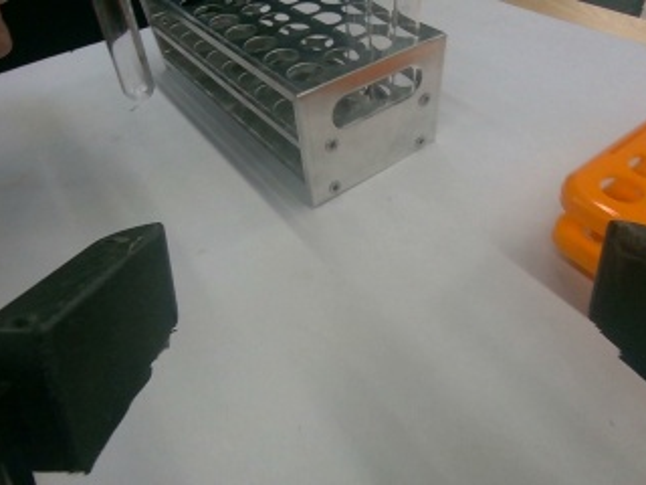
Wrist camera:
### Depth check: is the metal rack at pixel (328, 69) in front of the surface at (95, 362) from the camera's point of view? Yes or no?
No

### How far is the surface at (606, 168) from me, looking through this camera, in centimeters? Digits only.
19.1

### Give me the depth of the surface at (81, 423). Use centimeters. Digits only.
6.3

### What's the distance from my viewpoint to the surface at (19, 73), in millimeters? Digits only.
425

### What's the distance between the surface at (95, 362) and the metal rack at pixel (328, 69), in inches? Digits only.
7.6

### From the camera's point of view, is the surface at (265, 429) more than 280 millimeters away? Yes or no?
No

